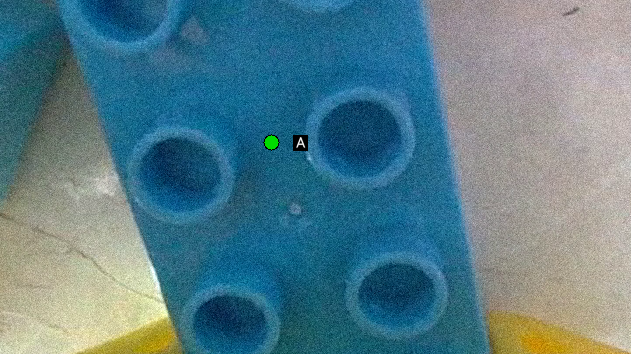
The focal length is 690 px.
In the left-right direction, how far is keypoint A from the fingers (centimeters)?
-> Left by 0.8 centimetres
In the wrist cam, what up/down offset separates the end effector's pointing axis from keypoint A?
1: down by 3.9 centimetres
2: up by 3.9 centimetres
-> 2
